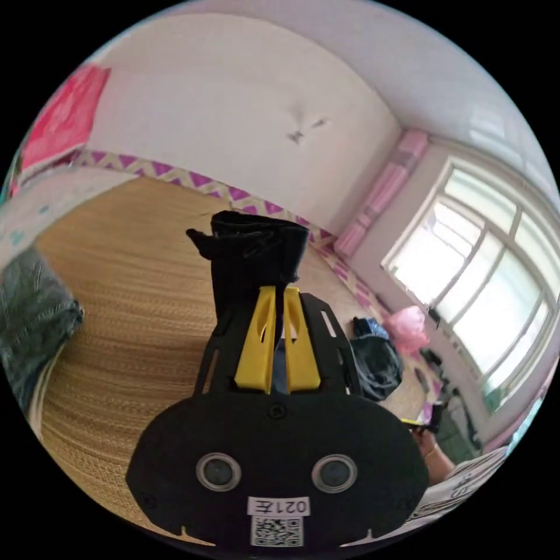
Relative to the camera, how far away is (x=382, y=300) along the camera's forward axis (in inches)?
71.09

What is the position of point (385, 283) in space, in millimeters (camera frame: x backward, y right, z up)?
(-1822, 1305, 6)

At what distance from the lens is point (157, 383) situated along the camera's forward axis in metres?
0.243

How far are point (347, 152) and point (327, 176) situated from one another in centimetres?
45.5

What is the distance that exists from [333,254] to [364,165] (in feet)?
4.622

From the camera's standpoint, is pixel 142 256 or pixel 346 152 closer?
pixel 142 256

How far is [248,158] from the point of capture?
1449mm

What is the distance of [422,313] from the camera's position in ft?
3.607

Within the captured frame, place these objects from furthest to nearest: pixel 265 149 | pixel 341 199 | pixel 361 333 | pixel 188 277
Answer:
pixel 341 199
pixel 265 149
pixel 361 333
pixel 188 277

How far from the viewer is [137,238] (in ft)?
1.692

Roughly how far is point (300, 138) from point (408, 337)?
7.320 feet

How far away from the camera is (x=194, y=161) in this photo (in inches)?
50.35

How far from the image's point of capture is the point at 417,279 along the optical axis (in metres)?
1.608

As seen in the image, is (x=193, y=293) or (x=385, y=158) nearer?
(x=193, y=293)

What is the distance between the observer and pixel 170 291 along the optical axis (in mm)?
444

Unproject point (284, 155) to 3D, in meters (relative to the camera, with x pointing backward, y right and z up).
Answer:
(-1.521, 0.035, 1.451)

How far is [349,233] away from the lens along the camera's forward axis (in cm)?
217.7

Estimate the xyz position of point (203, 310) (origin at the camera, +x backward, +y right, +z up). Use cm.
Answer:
(-46.3, -23.5, -8.0)

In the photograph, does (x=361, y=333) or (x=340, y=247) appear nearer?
(x=361, y=333)

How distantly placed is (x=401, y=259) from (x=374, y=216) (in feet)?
2.313

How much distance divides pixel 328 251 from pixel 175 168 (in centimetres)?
226.7

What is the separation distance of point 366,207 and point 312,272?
157.2 centimetres

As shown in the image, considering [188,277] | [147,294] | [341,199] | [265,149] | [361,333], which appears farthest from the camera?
[341,199]
